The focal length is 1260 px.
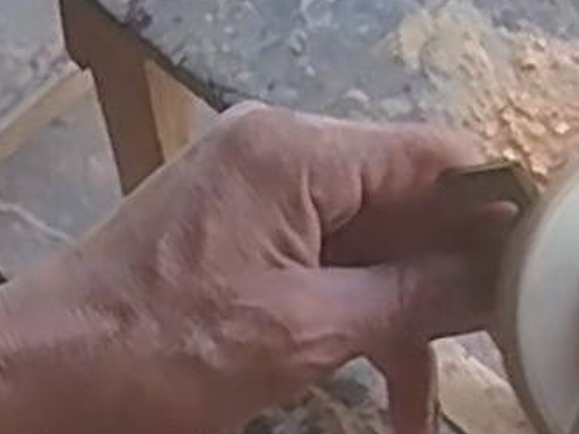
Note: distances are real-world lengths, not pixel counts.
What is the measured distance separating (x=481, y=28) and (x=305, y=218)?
28.0cm

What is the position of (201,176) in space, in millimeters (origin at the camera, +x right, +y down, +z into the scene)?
(-23, -11, 336)

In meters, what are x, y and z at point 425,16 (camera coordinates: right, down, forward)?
(0.064, -0.094, 0.592)

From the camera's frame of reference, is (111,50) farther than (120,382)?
Yes

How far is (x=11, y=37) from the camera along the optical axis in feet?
3.530

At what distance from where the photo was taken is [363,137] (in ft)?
1.119

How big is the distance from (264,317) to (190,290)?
0.067 ft

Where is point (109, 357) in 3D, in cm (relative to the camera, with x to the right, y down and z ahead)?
(-4.6, 3.6, 32.7)

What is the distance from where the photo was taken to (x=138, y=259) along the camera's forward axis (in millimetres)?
332

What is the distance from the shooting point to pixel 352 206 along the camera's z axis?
34.4 cm

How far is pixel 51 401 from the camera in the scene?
1.081 feet

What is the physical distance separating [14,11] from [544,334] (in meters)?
0.843

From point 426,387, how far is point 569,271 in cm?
6.6

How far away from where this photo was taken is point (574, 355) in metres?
0.330

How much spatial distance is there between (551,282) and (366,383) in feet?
2.018

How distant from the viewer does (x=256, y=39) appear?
1.921ft

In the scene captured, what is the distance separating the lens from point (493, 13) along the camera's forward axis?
1.947 feet

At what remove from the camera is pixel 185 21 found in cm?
58.8

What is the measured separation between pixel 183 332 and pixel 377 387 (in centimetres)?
62.2
